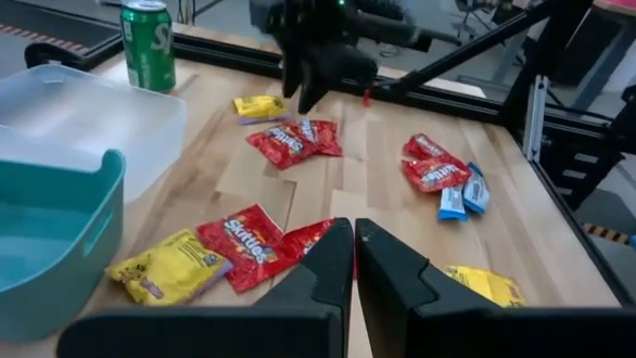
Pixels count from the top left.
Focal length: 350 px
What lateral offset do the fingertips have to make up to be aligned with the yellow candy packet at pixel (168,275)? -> 13.3 centimeters to the left
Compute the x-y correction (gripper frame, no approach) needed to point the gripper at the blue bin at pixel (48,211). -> 26.3 centimeters to the left and 8.8 centimeters down
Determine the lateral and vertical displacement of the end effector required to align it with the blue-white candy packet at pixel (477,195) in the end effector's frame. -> 18.7 centimeters to the right and 12.7 centimeters down
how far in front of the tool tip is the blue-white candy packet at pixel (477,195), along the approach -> roughly 31.6 centimeters
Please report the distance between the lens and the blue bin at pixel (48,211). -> roughly 32.0 centimeters
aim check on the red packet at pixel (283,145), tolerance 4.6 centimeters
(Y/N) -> N
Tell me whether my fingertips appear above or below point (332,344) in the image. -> above
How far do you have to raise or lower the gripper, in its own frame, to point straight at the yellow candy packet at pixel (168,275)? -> 11.8 centimeters down
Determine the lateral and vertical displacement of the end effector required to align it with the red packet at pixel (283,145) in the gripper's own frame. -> 6.2 centimeters to the left and 7.2 centimeters down
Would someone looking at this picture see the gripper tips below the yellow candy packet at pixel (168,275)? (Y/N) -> N
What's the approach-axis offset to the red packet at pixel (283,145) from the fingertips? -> roughly 35.4 centimeters
